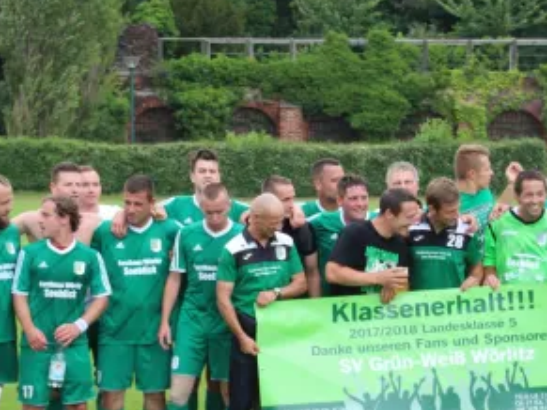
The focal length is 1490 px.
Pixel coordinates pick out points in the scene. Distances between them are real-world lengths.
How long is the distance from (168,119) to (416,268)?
50.9 meters

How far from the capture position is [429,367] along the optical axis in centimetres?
1024

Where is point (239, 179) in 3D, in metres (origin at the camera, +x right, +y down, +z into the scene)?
(-1.04, -0.78, 46.29)

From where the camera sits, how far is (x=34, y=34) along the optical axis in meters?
52.7

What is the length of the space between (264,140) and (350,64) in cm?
1216

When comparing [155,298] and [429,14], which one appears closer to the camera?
[155,298]

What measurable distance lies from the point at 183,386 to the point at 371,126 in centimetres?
5049

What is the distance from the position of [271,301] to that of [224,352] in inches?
22.9

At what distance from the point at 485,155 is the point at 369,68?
49.9 metres

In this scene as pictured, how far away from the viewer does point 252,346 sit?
997cm

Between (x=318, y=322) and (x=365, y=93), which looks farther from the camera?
(x=365, y=93)

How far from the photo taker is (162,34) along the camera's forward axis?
62.5m

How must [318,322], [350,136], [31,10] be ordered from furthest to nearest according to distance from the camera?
1. [350,136]
2. [31,10]
3. [318,322]

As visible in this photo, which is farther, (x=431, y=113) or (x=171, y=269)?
(x=431, y=113)

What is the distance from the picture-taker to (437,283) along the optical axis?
10350mm

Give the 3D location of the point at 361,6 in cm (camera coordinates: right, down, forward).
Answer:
(395, -885, 6696)

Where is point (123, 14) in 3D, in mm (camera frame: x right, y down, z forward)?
(-6596, -8369, 66112)

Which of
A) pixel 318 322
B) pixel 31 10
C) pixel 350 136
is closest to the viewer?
pixel 318 322

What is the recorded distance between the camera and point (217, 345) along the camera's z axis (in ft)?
33.8

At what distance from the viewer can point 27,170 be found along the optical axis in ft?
152

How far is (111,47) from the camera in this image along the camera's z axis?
181 ft

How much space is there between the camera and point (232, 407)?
32.9ft

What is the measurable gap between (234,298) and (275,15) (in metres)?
62.7
